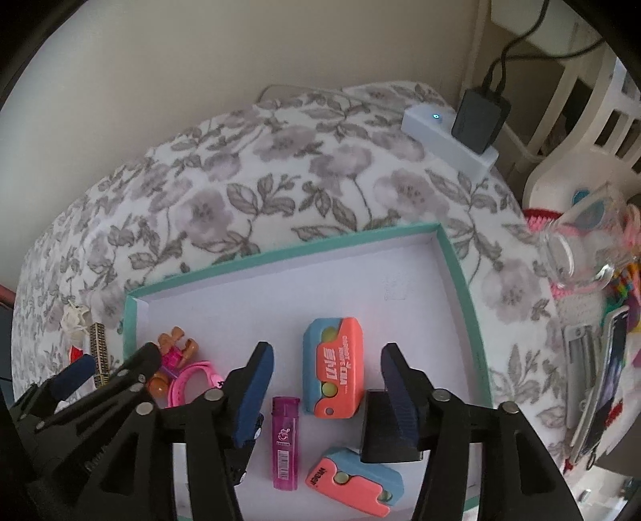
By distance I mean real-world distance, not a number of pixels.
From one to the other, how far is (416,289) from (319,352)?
9.2 cm

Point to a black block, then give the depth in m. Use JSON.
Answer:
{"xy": [381, 429], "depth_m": 0.133}

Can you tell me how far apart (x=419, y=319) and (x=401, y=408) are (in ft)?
0.380

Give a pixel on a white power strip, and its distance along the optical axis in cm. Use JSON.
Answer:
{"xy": [449, 138], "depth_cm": 20.6}

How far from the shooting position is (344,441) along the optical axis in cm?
15.7

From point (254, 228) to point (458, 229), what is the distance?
19.4cm

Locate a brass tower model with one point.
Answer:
(100, 353)

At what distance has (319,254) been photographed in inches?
7.54

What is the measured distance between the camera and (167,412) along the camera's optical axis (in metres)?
0.065

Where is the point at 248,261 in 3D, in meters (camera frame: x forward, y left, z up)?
(0.183, 0.058, 0.016)

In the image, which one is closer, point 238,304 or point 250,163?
point 238,304

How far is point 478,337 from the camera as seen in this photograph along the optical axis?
0.147m

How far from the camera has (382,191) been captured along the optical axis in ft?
0.732

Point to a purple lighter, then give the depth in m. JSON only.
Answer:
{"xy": [285, 441], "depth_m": 0.151}

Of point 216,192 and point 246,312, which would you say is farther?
point 216,192

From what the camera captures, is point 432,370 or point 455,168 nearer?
point 432,370

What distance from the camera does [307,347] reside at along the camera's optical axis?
0.544 feet

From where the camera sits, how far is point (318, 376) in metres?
0.156

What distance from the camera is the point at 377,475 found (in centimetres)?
13.1

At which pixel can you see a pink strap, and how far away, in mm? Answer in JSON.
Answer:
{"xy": [192, 381], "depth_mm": 181}

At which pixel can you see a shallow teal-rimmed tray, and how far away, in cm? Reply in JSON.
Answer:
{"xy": [453, 262], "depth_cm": 16.8}

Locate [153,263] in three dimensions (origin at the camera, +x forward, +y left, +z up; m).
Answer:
(0.226, 0.191, 0.021)

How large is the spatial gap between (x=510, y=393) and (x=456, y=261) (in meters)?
0.129
